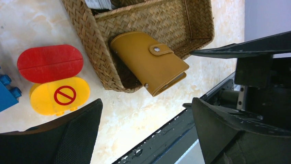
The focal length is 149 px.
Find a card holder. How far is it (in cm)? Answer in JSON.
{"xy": [147, 63], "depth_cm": 20.7}
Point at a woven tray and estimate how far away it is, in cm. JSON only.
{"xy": [165, 20], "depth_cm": 30.4}
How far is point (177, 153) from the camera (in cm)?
38.5
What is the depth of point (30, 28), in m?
0.170
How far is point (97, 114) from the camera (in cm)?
13.1
